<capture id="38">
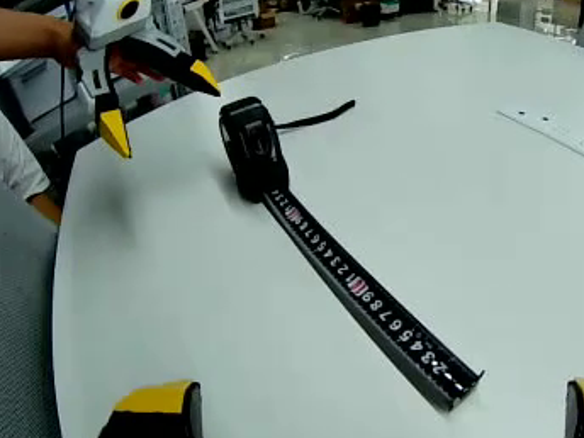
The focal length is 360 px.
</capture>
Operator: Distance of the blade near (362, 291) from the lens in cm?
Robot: 23.4 cm
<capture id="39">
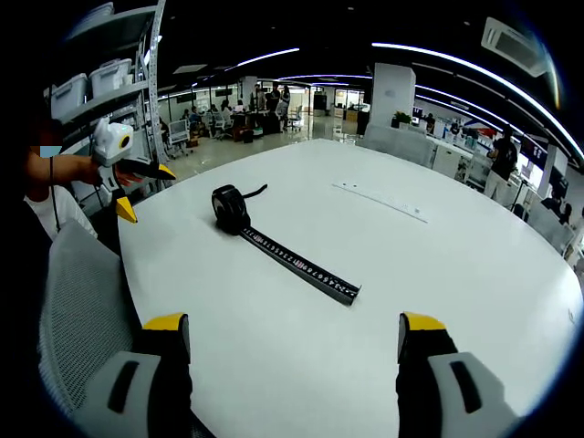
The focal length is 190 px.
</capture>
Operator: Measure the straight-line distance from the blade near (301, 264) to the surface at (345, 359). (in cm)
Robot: 15.9 cm
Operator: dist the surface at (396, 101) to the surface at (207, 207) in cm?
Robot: 545.4 cm
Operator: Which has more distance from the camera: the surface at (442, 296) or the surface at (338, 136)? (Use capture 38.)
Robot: the surface at (338, 136)
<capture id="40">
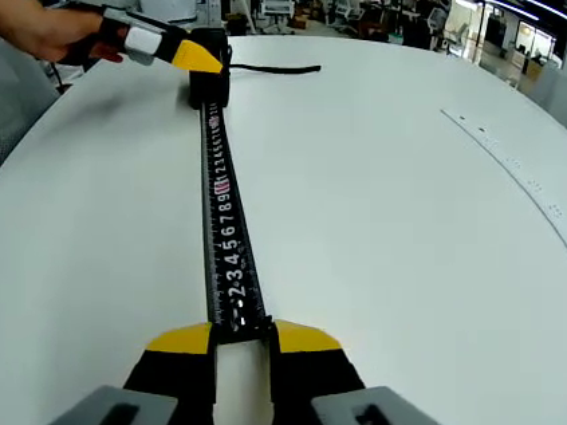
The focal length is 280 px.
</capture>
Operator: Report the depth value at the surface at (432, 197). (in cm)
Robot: 20.8 cm
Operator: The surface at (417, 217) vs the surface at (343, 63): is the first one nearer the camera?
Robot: yes
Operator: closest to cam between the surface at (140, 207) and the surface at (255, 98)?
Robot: the surface at (140, 207)
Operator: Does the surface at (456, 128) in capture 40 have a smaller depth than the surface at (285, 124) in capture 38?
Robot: yes
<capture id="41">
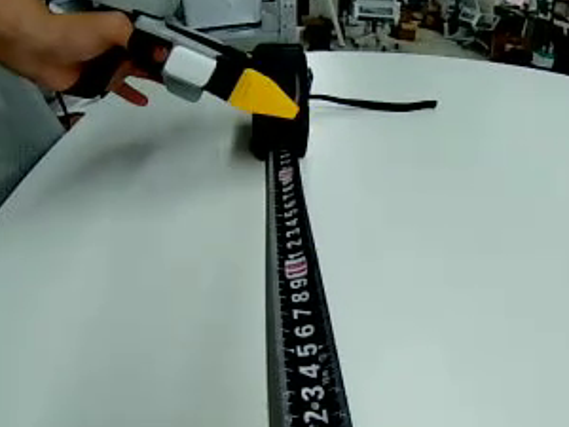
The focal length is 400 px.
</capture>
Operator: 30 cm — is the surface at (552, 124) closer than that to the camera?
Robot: no
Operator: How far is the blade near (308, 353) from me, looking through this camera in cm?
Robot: 15.1 cm
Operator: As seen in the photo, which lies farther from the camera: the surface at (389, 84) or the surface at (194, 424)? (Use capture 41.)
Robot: the surface at (389, 84)
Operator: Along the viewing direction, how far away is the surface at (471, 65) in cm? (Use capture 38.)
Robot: 55.5 cm
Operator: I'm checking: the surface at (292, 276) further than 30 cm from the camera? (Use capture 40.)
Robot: no
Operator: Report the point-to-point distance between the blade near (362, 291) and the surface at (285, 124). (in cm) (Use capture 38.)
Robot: 27.4 cm
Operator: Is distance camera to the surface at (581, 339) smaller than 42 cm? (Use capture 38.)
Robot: yes
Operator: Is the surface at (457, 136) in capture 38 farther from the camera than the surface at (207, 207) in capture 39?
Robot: no
